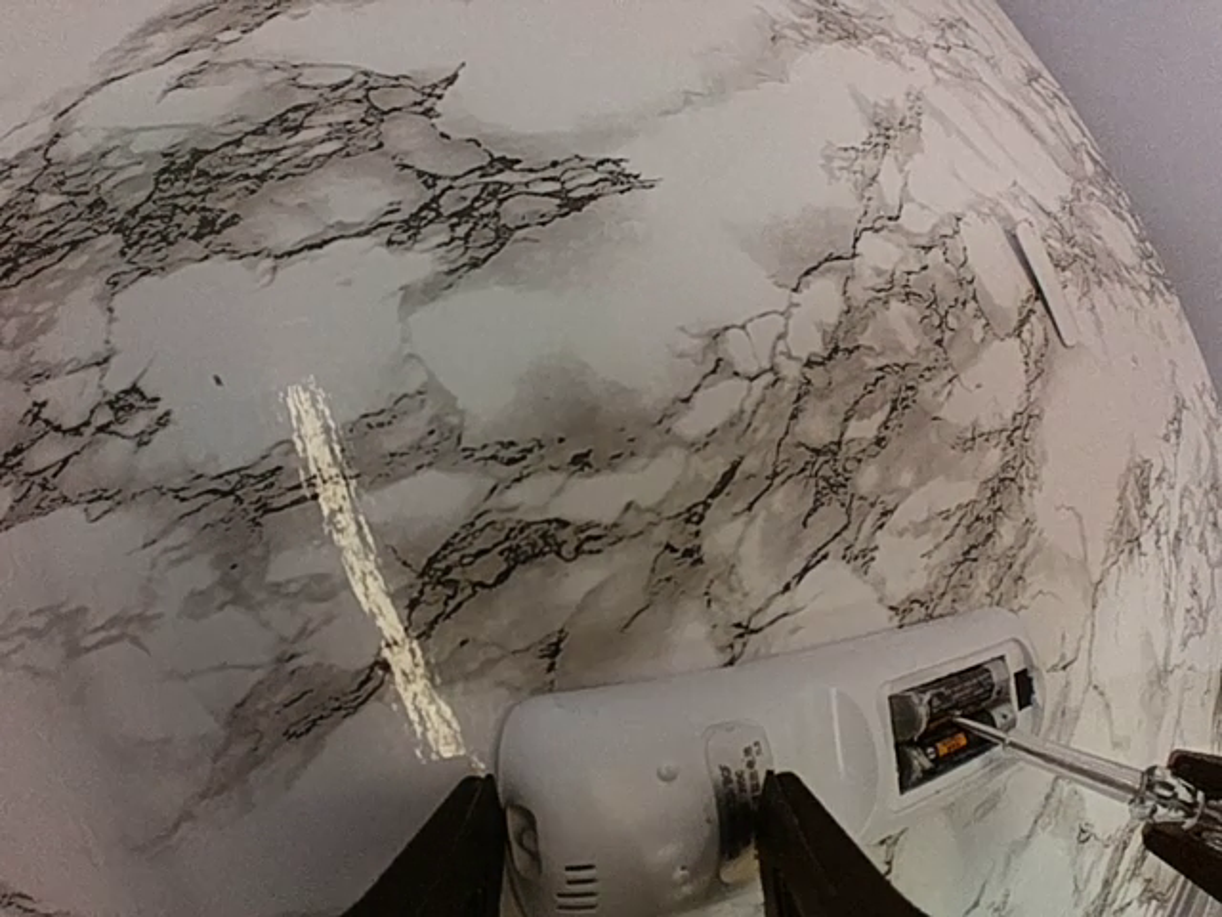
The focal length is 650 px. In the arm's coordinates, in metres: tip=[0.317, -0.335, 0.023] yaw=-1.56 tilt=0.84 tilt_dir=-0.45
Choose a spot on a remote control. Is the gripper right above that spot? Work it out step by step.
Remote control: at (745, 767)
Where the gripper would land: (630, 807)
Offset right in the image ≈ 0.018 m
Offset up in the image ≈ 0.006 m
Image right, in the arm's axes = (cos(yaw), sin(yaw)) = (cos(-1.56), sin(-1.56)) = (0.011, -1.000)
Image up, in the arm's axes = (-sin(yaw), cos(yaw)) = (1.000, 0.011)
Move = offset right × image right + offset up × image up = 0.018 × (0.011, -1.000) + 0.006 × (1.000, 0.011) = (0.006, -0.018) m
Target = tip + move = (0.317, -0.335) + (0.006, -0.018) = (0.323, -0.353) m
Length of the move = √(0.006² + (-0.018)²) = 0.019 m
Lined up (within 0.02 m)? 0.019 < 0.02, so yes
